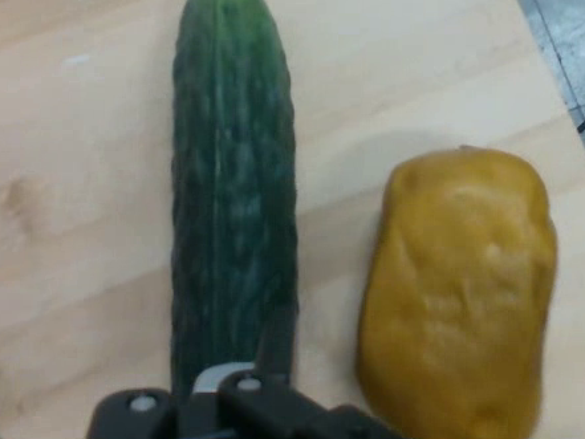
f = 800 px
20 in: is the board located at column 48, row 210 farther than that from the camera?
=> no
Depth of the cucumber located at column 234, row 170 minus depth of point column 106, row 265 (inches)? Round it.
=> approx. -2 in
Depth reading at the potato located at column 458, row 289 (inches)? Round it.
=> approx. 9 in
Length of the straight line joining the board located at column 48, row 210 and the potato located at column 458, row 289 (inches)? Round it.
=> approx. 6 in
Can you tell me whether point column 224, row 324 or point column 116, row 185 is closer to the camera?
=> point column 224, row 324
